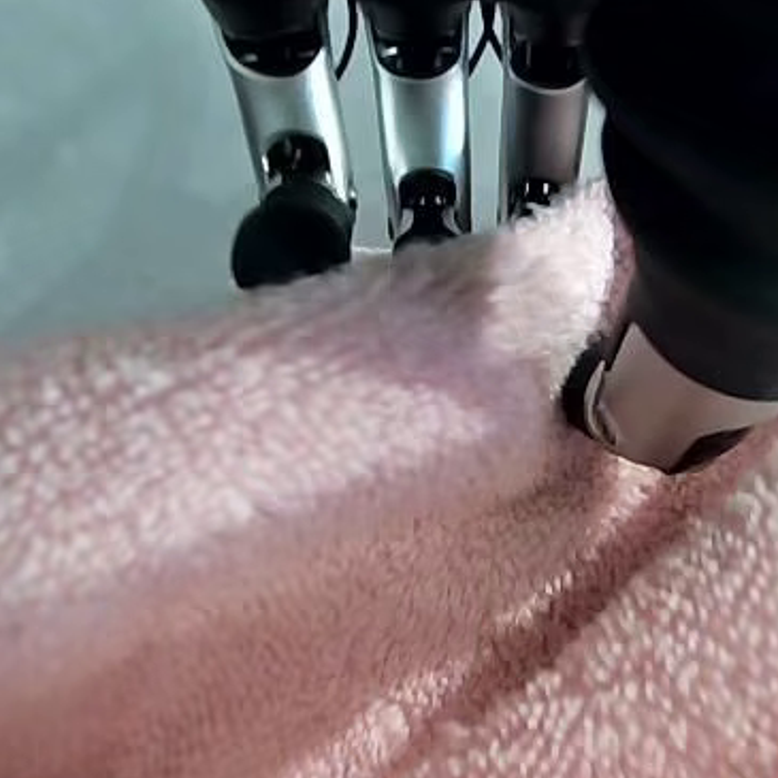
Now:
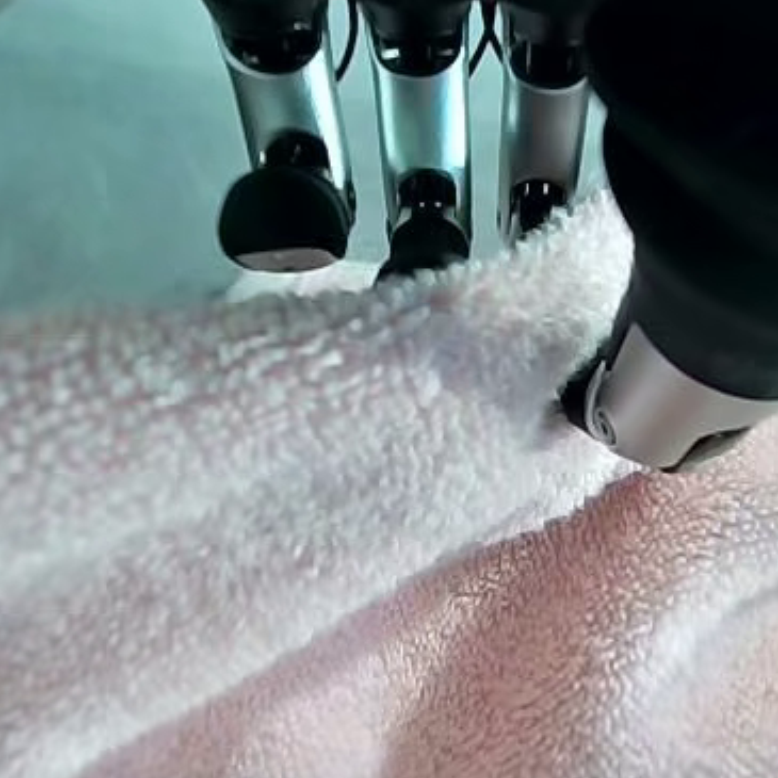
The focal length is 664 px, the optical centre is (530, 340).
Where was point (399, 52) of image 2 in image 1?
on the gripper
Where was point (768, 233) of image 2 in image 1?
on the gripper
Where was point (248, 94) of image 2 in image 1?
on the gripper
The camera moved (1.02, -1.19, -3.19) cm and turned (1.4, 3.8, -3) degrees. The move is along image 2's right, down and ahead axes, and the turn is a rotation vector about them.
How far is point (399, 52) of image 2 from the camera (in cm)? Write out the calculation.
In image 1: it moves with the camera, so can't triangulate
Depth ≈ 13.6 cm
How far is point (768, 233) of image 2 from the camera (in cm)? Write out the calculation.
In image 1: it moves with the camera, so can't triangulate
Depth ≈ 6.1 cm
